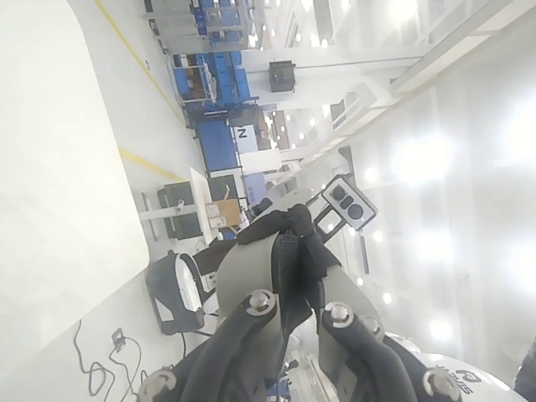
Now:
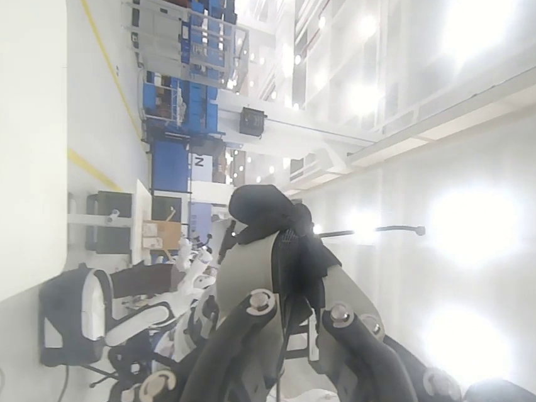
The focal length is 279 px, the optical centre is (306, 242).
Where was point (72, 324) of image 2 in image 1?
[176, 301]
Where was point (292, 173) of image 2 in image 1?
[335, 120]
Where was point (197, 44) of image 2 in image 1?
[210, 8]
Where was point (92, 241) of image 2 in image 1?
[171, 230]
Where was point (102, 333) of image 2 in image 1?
[200, 305]
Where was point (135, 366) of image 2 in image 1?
hidden
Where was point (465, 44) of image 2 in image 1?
out of view
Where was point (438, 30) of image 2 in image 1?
out of view
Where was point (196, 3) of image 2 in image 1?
out of view
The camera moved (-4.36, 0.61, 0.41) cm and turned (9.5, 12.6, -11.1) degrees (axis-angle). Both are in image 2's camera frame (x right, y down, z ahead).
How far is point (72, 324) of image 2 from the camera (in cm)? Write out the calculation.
Same point in image 1: (176, 301)
Lens distortion: small
With the camera's turn undone = (176, 301) rotated by (-9.5, -12.6, 11.1) degrees = (66, 326)
Parallax in x = 66 - 72 = -6 px, too small to triangulate
Depth ≈ 159.3 cm
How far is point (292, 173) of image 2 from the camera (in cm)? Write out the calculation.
Same point in image 1: (335, 120)
Lens distortion: small
With the camera's turn undone = (335, 120) rotated by (-9.5, -12.6, 11.1) degrees = (291, 174)
Parallax in x = 291 - 292 = -1 px, too small to triangulate
Depth ≈ 603.9 cm
